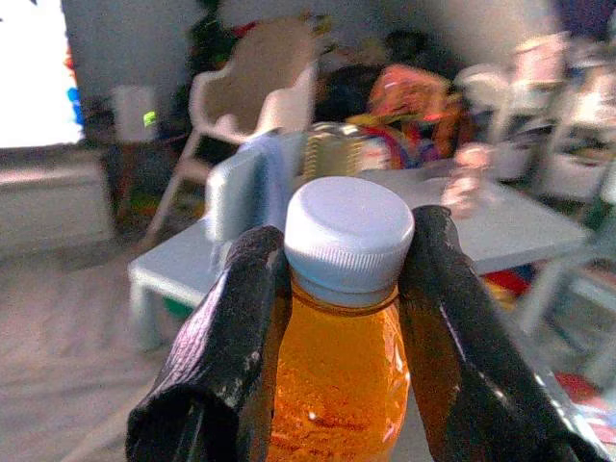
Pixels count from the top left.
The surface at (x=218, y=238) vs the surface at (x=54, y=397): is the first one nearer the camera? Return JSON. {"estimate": true}
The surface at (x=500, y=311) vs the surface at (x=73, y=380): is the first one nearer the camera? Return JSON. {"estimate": true}
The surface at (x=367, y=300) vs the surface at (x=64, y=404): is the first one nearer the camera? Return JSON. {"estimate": true}
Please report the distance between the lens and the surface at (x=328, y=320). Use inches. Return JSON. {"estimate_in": 3.4}
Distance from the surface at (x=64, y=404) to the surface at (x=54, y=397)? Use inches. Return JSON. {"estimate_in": 1.4}
